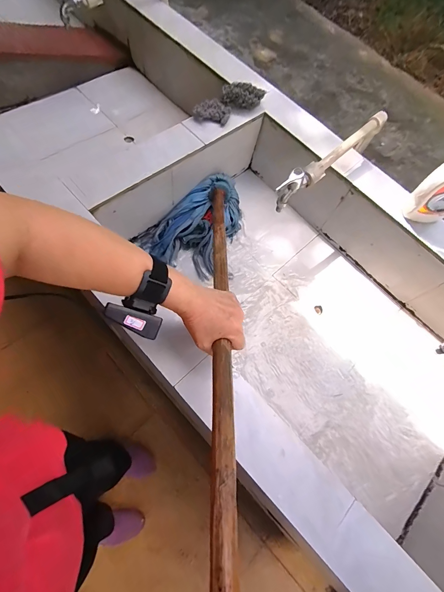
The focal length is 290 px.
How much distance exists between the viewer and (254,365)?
26.70 inches

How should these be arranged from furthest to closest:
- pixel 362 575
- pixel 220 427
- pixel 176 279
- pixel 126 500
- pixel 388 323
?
pixel 126 500
pixel 388 323
pixel 362 575
pixel 176 279
pixel 220 427

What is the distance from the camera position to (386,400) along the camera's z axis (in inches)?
27.02

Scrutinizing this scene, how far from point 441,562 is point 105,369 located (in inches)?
42.80

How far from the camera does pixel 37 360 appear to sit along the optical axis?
1.142 m

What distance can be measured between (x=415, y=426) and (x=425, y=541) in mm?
209

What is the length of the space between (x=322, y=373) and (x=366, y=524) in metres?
0.305

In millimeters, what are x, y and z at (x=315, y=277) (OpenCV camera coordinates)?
(249, -48, 784)

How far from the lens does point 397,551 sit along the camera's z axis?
1.386 feet

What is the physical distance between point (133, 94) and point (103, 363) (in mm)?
981

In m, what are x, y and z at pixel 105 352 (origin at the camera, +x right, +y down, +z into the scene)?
(-0.469, 0.227, 1.176)

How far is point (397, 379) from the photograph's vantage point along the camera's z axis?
0.716 m

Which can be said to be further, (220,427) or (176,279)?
(176,279)

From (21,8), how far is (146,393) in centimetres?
156.6

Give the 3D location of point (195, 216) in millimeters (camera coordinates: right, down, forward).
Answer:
(-67, -203, 750)

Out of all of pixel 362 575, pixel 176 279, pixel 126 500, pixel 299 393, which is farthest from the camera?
pixel 126 500

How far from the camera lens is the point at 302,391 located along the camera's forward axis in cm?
66.7

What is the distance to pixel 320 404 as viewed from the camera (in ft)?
2.168

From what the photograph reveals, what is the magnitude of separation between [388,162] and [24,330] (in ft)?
7.768

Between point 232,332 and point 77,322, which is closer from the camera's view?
point 232,332

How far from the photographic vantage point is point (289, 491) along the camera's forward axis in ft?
1.357

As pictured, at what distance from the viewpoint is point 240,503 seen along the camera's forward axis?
3.440 feet

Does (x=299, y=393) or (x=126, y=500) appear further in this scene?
(x=126, y=500)
